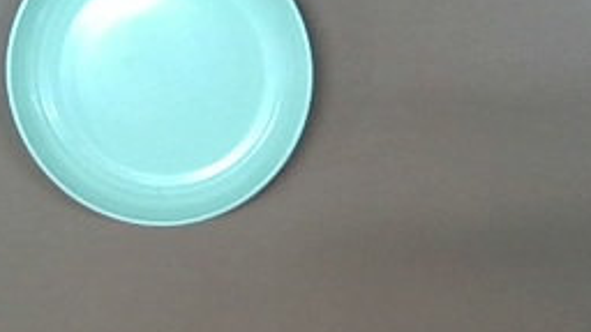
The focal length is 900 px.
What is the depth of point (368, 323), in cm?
64.4
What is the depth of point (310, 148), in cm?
61.7
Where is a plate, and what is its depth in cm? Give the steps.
Location: (160, 47)
Opposite edges: (5, 72), (312, 72)
Apparent size = 312 - 5 = 307 px
Physical size ~ 19.9 cm
Distance = focal length * physical size / apparent size = 900 * 19.9 / 307 = 58.3 cm
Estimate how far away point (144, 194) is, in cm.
61.0
